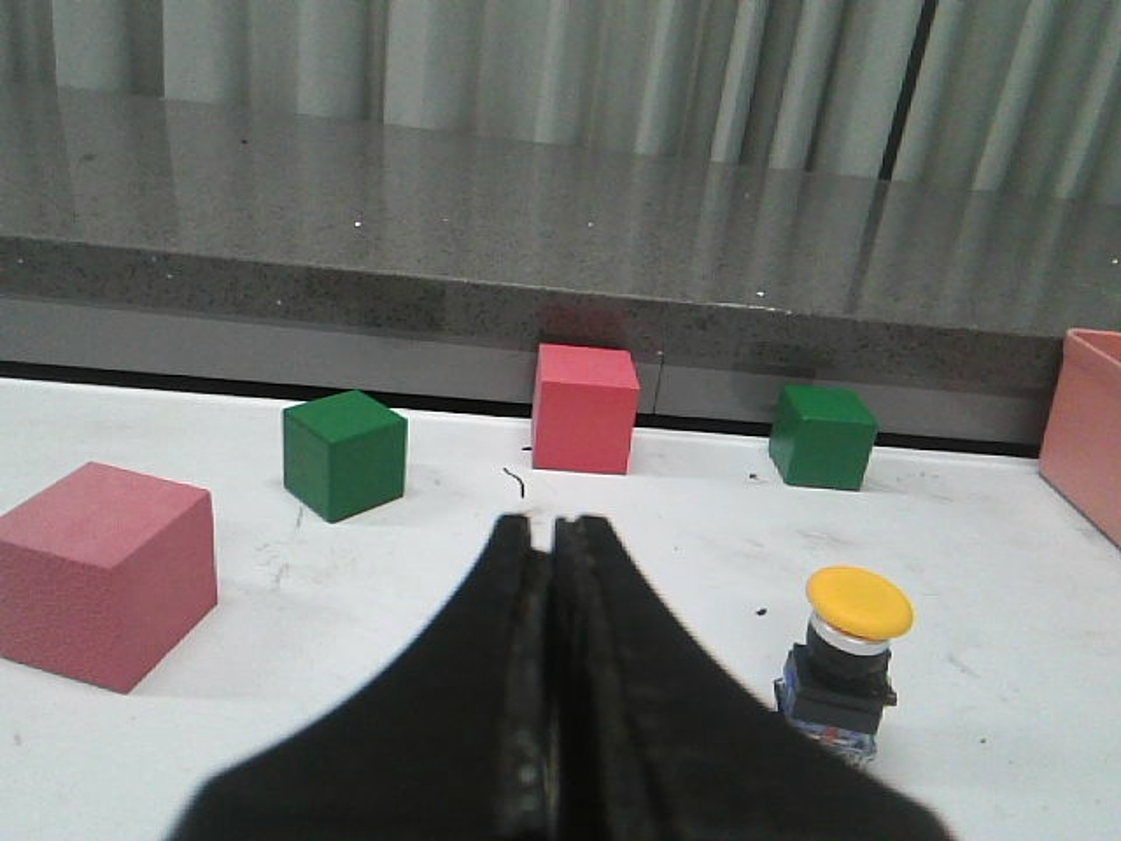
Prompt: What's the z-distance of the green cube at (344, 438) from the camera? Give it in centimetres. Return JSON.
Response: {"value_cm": 44.0}

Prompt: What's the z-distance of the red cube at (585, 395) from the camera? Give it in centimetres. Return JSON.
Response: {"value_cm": 50.7}

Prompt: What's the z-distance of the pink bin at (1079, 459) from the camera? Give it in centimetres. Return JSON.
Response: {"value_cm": 54.6}

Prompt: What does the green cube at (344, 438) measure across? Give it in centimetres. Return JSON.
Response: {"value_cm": 6.5}

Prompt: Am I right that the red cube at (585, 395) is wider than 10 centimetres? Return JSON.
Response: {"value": false}

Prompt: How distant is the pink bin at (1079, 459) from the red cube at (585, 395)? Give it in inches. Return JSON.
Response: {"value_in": 12.5}

